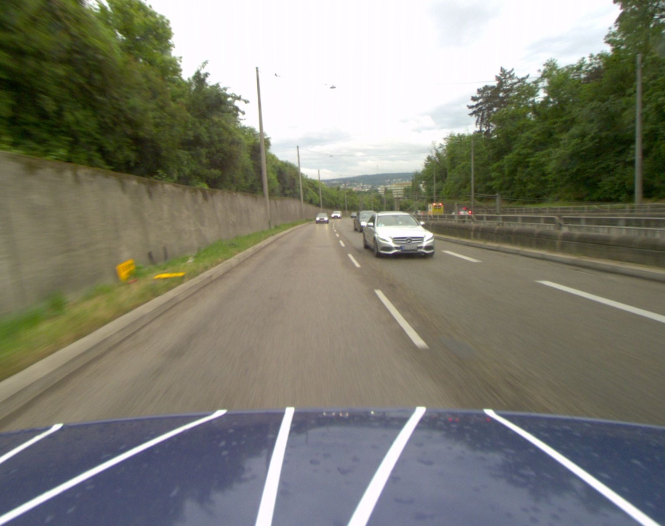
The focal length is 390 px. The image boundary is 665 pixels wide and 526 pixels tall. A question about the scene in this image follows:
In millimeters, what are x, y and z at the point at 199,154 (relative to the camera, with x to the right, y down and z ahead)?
(-5970, -4768, 16114)

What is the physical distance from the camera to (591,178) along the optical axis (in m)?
37.9

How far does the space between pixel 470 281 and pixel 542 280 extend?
1677mm

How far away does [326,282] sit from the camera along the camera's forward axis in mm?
9235

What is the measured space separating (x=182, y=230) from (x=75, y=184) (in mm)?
4921

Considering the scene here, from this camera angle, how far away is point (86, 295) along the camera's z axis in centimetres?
619

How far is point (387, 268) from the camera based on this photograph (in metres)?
11.2

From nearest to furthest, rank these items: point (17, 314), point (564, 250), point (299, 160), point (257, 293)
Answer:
point (17, 314) → point (257, 293) → point (564, 250) → point (299, 160)

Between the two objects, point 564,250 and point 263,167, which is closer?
point 564,250

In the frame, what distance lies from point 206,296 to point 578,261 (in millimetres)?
9586

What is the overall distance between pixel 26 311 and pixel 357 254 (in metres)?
11.0

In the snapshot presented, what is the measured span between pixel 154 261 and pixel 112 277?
190 cm

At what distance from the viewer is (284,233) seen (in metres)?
24.2

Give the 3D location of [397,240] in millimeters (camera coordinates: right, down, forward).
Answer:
(2063, -818, 13265)

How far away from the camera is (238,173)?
24051 millimetres

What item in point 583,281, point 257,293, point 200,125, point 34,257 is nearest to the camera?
point 34,257

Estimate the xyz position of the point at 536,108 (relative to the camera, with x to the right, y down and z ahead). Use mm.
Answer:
(28278, -21962, 55848)

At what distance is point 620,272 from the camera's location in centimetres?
949

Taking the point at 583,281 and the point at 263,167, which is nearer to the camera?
the point at 583,281

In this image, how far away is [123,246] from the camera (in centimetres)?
757

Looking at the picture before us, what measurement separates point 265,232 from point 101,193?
1644 cm

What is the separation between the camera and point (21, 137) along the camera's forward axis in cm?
801

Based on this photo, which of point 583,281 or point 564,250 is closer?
point 583,281
